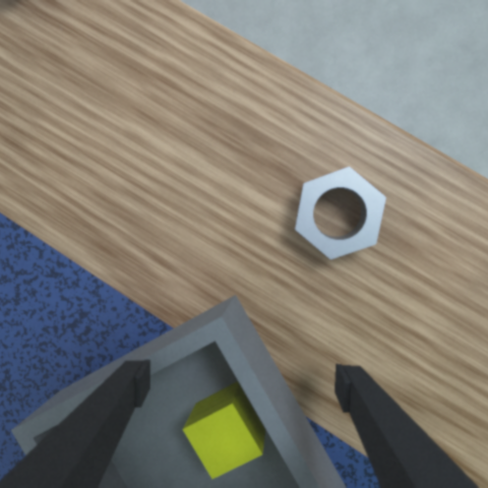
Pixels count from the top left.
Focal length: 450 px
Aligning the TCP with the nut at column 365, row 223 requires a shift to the right.
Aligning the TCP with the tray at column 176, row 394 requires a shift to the left.
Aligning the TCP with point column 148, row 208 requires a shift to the left.
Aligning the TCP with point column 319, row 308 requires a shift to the right.
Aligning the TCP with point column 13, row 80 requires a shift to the left.
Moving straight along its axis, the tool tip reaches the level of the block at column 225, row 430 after 10 mm.
